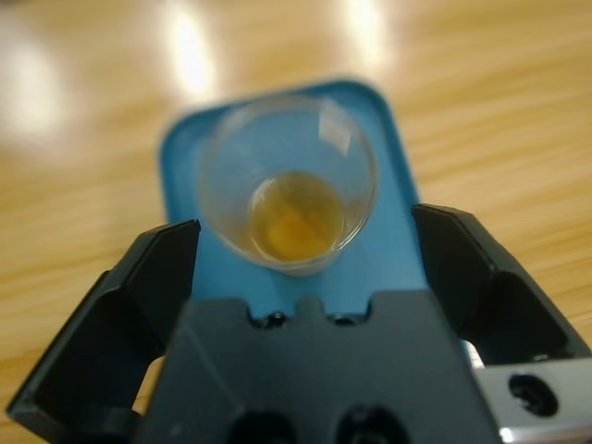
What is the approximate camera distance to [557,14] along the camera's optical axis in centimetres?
21.7

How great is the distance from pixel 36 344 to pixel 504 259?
27.9 cm

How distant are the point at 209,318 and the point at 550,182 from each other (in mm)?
247

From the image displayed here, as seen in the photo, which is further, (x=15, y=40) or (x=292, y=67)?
(x=15, y=40)

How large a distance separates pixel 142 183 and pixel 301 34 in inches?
6.81

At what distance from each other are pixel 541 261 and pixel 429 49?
7.04 inches

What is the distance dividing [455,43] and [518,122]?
8.1cm

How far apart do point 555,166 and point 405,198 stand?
0.11m

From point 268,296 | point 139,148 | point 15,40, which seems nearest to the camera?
point 268,296

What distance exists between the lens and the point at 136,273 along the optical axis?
76 mm

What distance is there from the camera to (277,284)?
0.619 ft

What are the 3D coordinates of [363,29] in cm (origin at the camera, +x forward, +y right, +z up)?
(22.1, 4.9, 17.0)

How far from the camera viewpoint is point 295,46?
22.1 cm

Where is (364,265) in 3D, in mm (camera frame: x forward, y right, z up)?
(188, 43, -17)

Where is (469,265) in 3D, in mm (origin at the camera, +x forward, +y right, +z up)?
(81, 49, -8)

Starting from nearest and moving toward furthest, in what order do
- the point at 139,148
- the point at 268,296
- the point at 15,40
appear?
the point at 268,296
the point at 139,148
the point at 15,40

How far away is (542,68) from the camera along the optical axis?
0.21 meters

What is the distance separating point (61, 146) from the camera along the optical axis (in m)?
0.22

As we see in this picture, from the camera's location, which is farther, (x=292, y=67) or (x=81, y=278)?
(x=292, y=67)

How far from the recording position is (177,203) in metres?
0.20

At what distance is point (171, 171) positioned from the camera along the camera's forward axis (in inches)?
8.19

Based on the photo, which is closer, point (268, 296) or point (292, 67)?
point (268, 296)

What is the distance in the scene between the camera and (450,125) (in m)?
0.20
